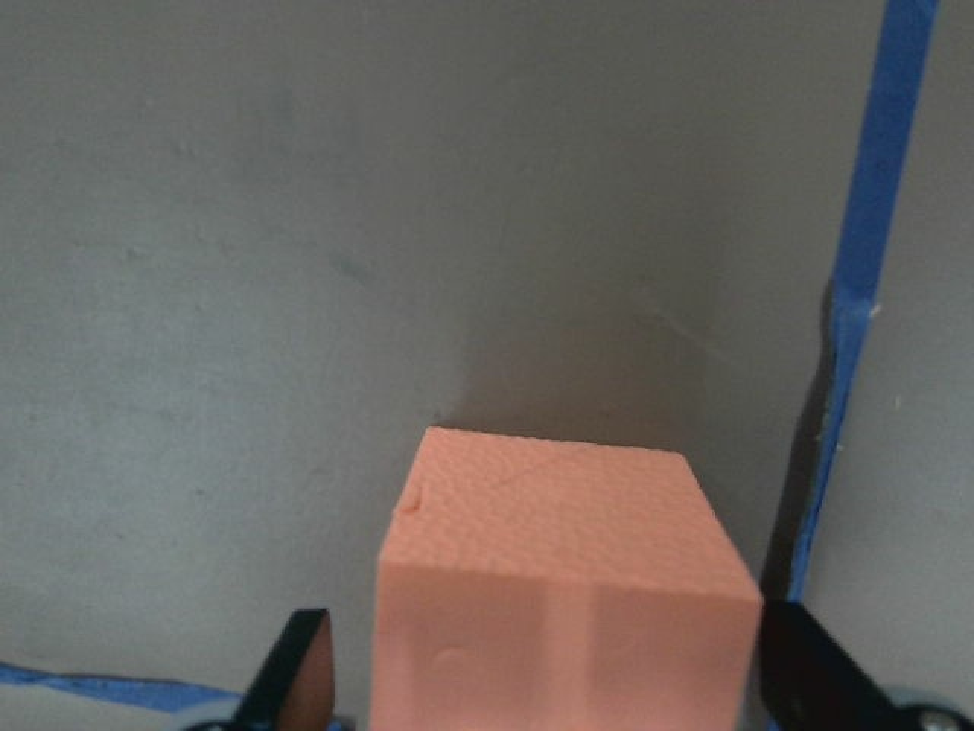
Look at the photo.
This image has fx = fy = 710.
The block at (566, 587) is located 0.06 m from the end effector's fingertips.
